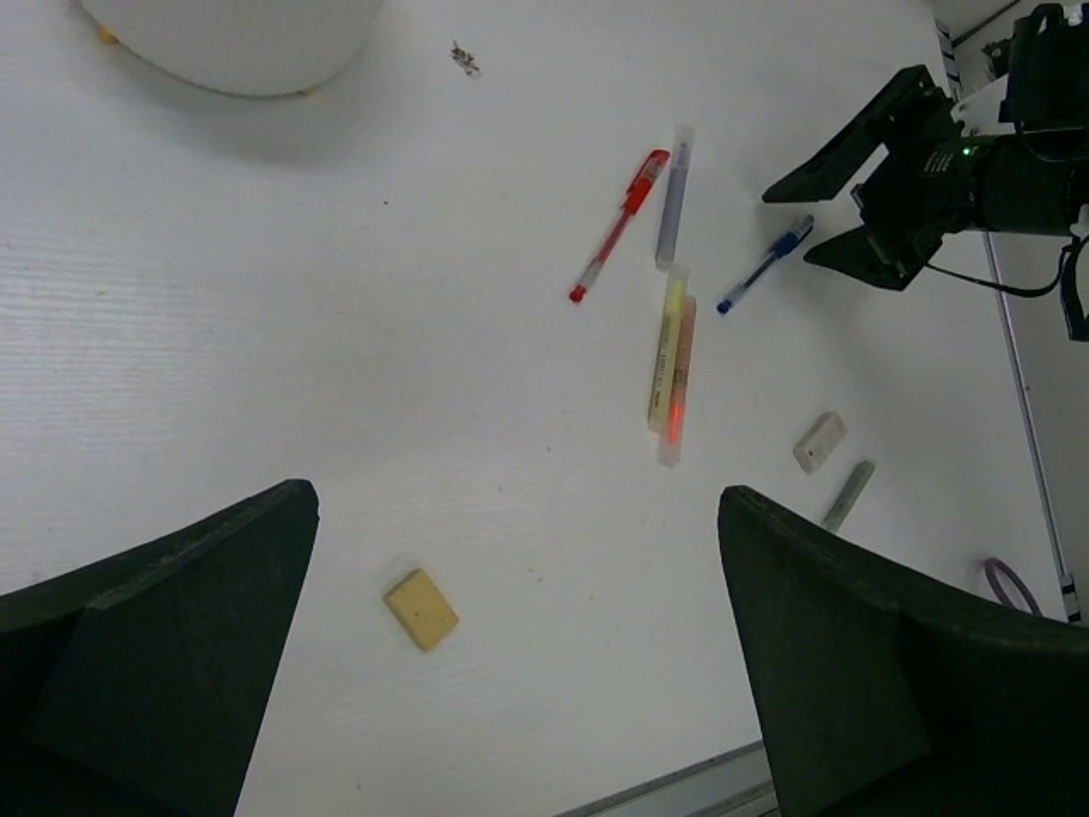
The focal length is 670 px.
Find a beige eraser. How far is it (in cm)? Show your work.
Position in the image: (426, 613)
Edges: (400, 580), (443, 637)
Apparent size = √((443 − 400)² + (637 − 580)²) = 71 px
Real size ≈ 3.5 cm
Depth = focal length × real size ÷ apparent size = 670 × 3.5 ÷ 71 = 33.0 cm
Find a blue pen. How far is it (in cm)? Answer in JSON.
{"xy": [785, 245], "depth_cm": 52.1}
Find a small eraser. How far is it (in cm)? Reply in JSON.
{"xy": [826, 434], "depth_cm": 50.1}
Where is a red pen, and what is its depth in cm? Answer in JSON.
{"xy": [652, 169], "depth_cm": 46.2}
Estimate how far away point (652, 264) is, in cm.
45.2
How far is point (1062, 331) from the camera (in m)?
0.747
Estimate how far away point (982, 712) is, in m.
0.060
